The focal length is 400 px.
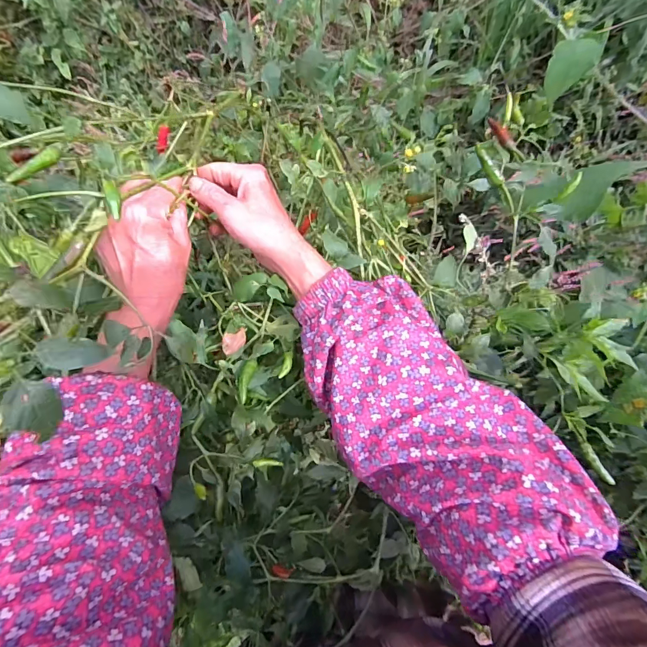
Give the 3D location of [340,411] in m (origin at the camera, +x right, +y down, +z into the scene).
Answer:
(0.014, 0.071, 0.319)

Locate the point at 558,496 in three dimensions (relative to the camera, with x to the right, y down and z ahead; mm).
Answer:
(135, 99, 227)

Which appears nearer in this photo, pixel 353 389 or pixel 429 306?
pixel 353 389

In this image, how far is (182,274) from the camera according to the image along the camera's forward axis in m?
0.322

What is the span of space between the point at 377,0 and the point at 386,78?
0.133 metres

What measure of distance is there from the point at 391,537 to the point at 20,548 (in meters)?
0.299

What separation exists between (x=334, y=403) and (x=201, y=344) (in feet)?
0.463

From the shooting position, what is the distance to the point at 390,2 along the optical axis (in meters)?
0.756

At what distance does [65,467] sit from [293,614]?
239mm

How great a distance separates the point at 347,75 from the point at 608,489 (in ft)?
3.127

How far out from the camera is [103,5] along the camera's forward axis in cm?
101.4

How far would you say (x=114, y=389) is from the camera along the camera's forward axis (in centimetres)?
27.1

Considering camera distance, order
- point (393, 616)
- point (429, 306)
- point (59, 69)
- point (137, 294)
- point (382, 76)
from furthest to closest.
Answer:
point (59, 69)
point (382, 76)
point (393, 616)
point (429, 306)
point (137, 294)

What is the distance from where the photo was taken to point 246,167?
0.341 m

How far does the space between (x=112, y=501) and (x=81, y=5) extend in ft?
4.169

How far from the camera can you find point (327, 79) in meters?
0.703

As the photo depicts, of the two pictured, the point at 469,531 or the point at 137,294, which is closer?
the point at 469,531

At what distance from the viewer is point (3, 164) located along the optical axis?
289 millimetres

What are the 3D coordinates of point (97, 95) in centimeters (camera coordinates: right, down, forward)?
(-70.8, -71.5, 124.0)

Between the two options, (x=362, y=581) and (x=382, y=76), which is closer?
(x=362, y=581)

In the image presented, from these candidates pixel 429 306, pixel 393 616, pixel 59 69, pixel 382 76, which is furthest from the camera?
pixel 59 69

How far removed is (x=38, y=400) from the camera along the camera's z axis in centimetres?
18.8

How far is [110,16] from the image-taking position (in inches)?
41.08
